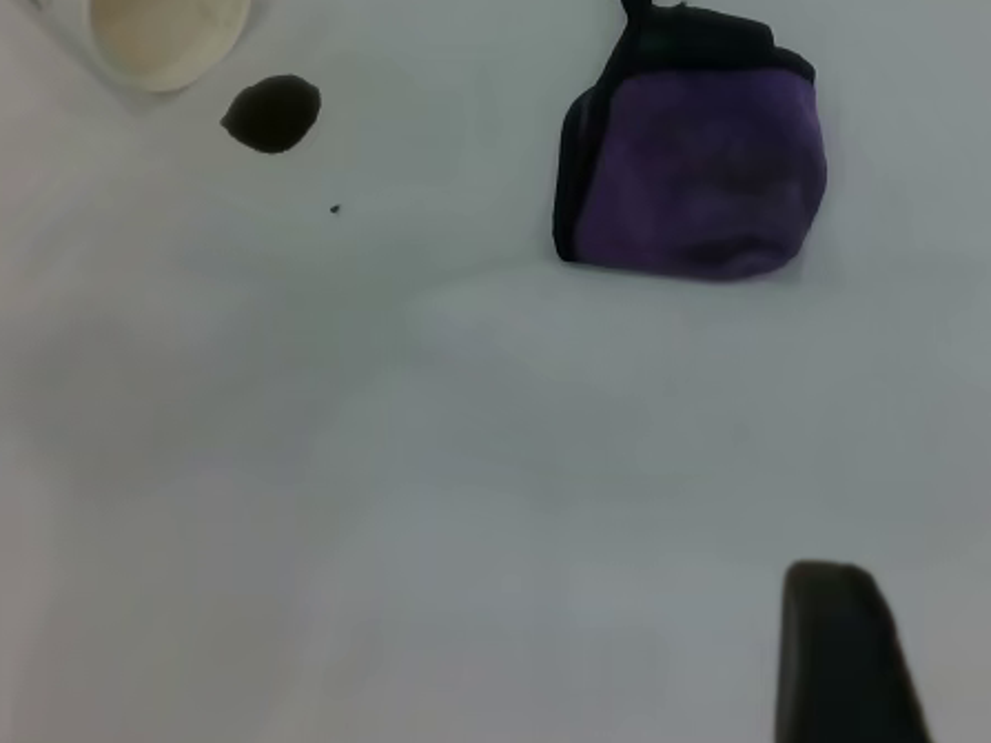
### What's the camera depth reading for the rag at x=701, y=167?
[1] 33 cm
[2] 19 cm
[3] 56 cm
3

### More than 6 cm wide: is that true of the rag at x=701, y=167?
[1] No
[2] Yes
2

